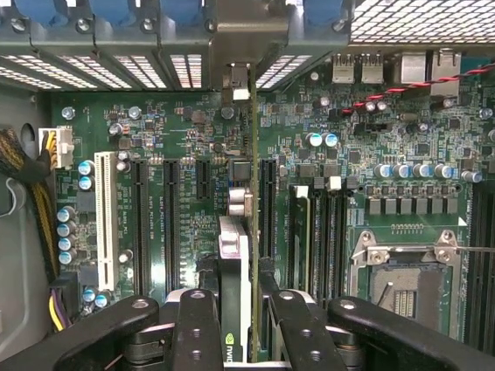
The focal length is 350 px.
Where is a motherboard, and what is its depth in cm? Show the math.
Pixel: (366, 188)
Opposite edges: (56, 181), (471, 207)
Span in pixels = sqrt((471 - 56)^2 + (207 - 181)^2) = 416 px
True span: about 27.5 cm
Depth = focal length * true span / span in pixels = 350 * 27.5 / 416 = 23.1 cm
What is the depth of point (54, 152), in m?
0.193
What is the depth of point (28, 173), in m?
0.158
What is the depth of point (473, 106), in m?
0.225
